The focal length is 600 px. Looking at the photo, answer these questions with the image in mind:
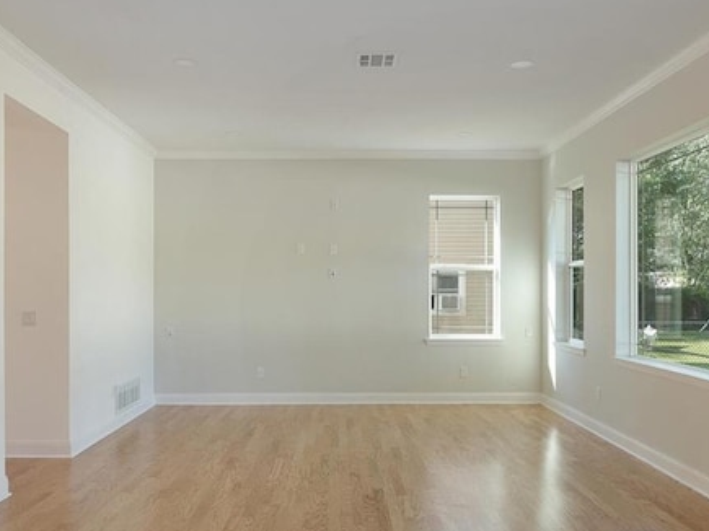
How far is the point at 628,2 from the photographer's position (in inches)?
127

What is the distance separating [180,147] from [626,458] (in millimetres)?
5185

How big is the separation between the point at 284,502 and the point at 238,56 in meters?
2.80

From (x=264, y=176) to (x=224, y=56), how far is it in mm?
2804

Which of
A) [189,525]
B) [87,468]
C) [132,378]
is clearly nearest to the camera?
[189,525]

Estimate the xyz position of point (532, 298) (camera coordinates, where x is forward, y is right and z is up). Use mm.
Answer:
(6697, 1983, -379)

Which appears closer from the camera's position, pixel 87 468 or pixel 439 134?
pixel 87 468

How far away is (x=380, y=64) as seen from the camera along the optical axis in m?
4.05

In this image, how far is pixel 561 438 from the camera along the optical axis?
5.02 metres

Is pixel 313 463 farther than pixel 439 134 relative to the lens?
No

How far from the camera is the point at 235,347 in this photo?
6551mm

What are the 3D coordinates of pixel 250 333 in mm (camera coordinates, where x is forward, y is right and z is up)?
(6557, -1157, -753)

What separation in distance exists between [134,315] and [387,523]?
3.79 meters

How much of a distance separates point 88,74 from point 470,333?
4.61 m

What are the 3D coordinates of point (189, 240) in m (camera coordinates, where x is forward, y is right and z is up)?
(6.59, -1.83, 0.28)

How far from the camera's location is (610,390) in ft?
16.2

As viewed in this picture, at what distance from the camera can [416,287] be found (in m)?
6.64

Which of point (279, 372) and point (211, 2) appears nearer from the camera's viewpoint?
point (211, 2)

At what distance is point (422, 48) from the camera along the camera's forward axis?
380 cm

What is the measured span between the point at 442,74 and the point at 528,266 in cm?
310

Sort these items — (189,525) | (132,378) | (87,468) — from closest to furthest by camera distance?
(189,525) < (87,468) < (132,378)

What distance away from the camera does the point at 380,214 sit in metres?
6.67

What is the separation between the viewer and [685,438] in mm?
3843
